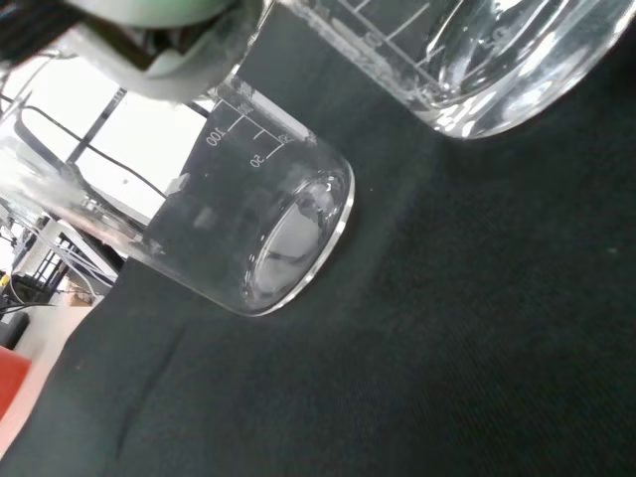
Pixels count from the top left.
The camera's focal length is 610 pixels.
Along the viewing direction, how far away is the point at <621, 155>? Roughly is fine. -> 0.11m
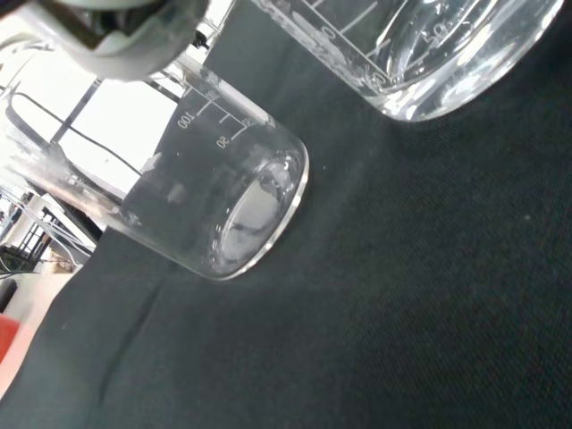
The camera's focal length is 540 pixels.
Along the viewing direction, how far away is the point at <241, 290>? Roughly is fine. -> 0.18m
